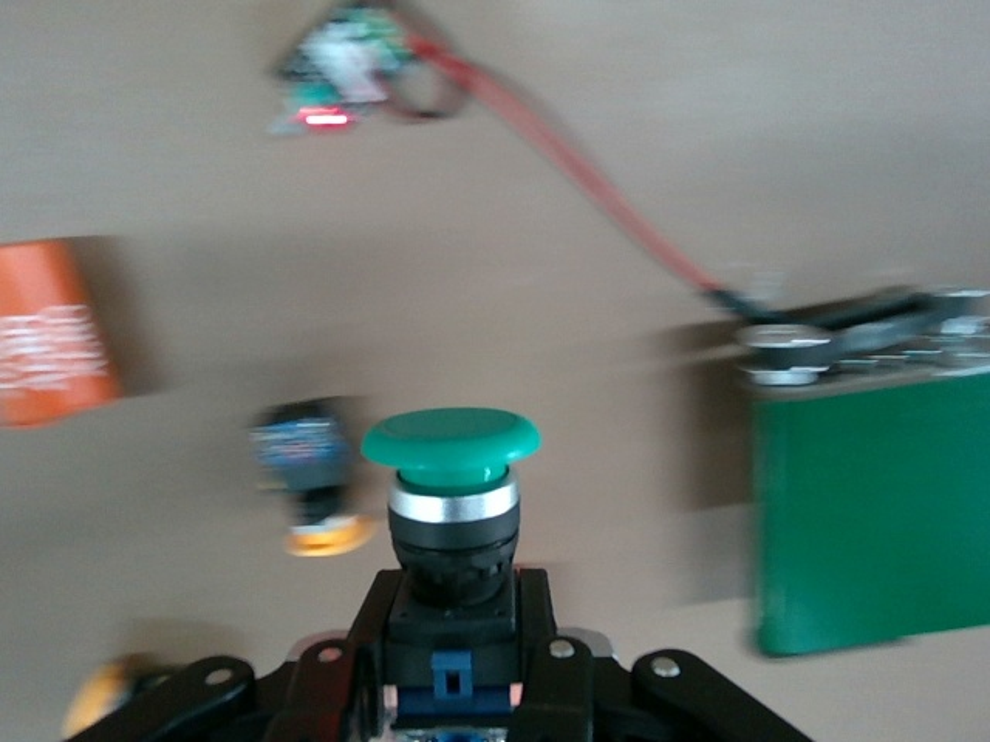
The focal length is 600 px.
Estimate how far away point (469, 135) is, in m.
0.279
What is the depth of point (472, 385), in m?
0.324
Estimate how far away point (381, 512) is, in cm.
34.9
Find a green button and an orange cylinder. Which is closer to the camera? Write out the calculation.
Green button: pixel (449, 449), depth ~ 12.4 cm
Orange cylinder: pixel (56, 371), depth ~ 27.2 cm
Compare the depths: 12.4 < 27.2
Closer: green button
